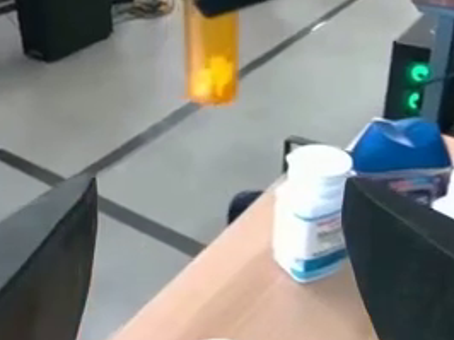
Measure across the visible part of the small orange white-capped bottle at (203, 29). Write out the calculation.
True size ≈ 2.3 cm
Endpoints: (184, 32), (238, 26)
Apparent size = √((238 − 184)² + (32 − 26)²) = 54 px
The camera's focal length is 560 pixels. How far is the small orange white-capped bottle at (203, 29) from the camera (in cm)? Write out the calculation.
Depth = focal length × true size / apparent size = 560 × 2.3 / 54 = 23.9 cm
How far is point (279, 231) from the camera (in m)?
0.379
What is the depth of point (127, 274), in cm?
176.2
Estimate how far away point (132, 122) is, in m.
2.690
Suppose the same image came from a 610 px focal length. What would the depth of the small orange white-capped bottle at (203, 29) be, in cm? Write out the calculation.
Depth = focal length × true size / apparent size = 610 × 2.3 / 54 = 26.0 cm
